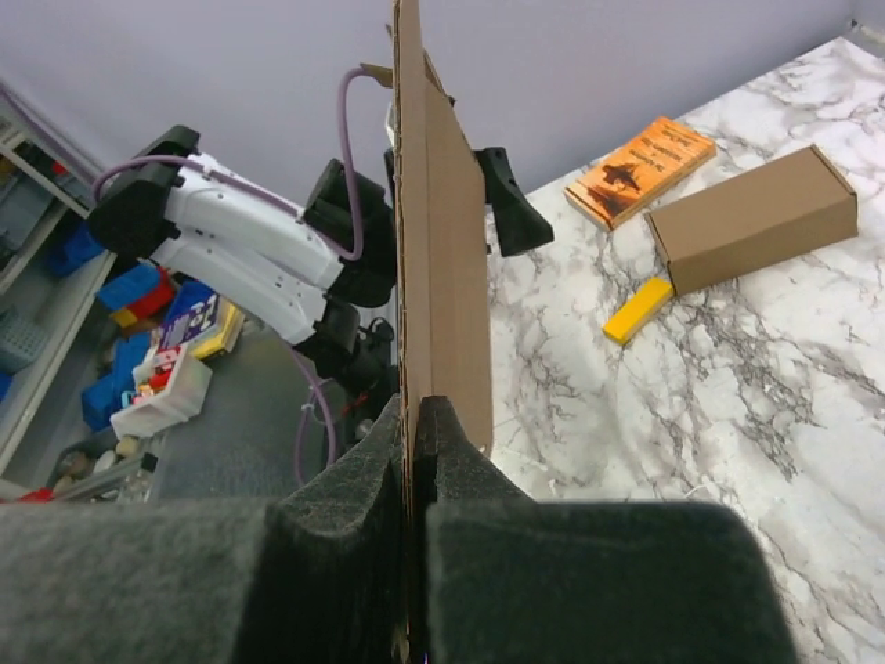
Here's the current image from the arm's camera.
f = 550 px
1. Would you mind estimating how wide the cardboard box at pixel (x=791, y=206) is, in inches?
4.1 in
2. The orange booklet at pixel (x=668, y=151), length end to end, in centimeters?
17.9 cm
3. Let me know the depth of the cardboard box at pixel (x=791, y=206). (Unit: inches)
21.3 in
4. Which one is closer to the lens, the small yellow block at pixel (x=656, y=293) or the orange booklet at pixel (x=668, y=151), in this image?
the small yellow block
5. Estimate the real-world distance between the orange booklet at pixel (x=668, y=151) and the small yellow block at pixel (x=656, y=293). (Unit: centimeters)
24.0 cm
